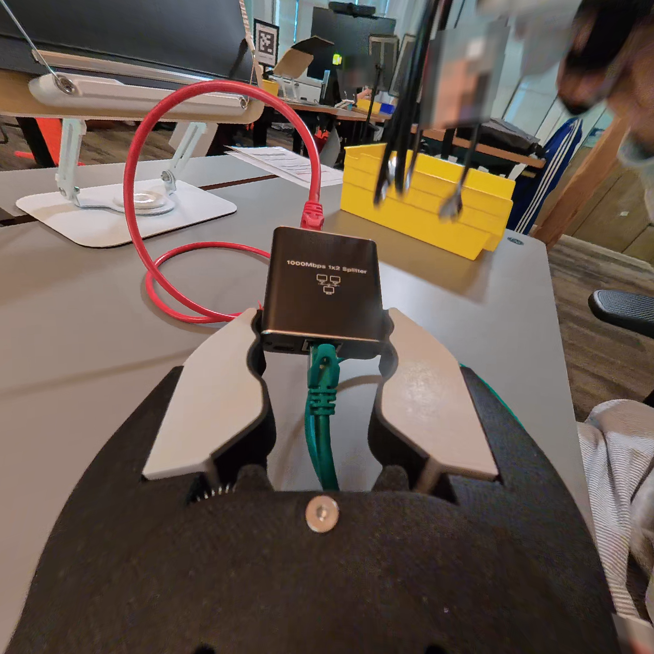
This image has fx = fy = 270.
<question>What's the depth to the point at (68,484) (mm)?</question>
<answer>The camera sees the point at (68,484) at a depth of 143 mm.</answer>
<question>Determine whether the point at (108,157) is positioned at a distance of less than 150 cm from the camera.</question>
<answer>no</answer>
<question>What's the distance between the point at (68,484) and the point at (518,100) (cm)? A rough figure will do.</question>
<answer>Going straight from the point at (68,484) to the point at (518,100) covers 721 cm.</answer>
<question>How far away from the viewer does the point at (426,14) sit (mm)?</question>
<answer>Measured from the camera, the point at (426,14) is 144 mm away.</answer>
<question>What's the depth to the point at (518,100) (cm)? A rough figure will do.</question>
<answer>Relative to the camera, the point at (518,100) sits at a depth of 488 cm.</answer>
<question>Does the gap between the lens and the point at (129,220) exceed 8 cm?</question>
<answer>yes</answer>
